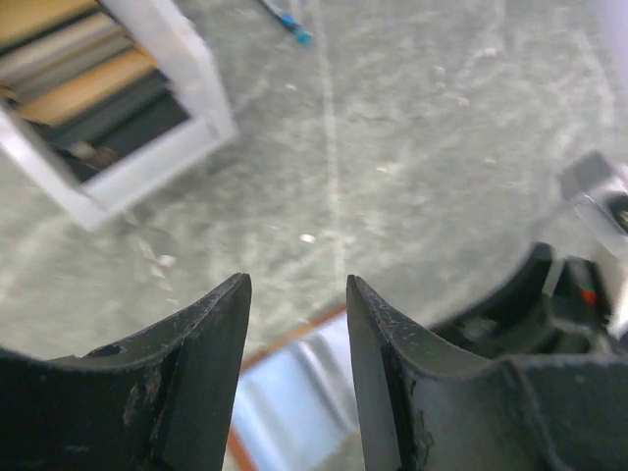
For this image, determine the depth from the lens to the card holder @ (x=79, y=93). The card holder @ (x=79, y=93) lies at roughly 25.3 cm from the camera.
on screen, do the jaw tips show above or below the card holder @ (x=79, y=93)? In the photo, the jaw tips are below the card holder @ (x=79, y=93).
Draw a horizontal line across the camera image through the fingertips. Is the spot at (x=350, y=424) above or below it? The spot at (x=350, y=424) appears below the fingertips in the camera image.
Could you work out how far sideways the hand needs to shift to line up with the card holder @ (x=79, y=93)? The lateral offset of the card holder @ (x=79, y=93) from the gripper fingertips is 15.9 cm to the left.
